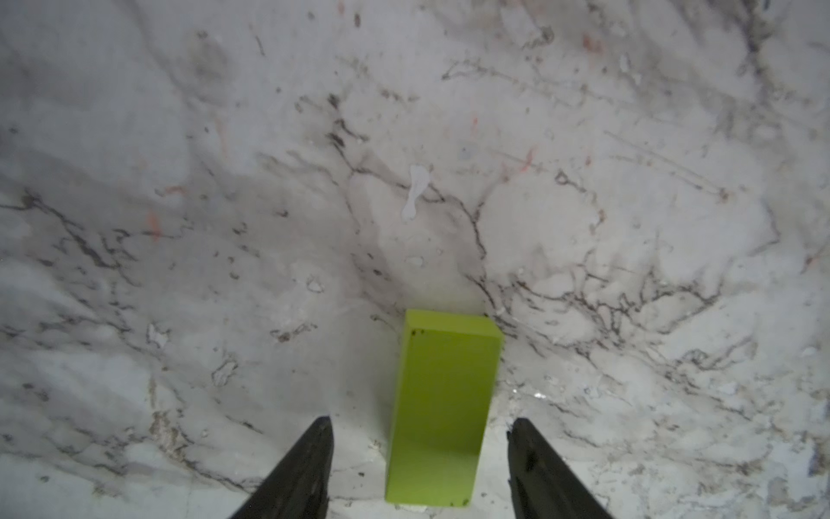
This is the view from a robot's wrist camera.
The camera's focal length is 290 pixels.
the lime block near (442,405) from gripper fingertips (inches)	0.5
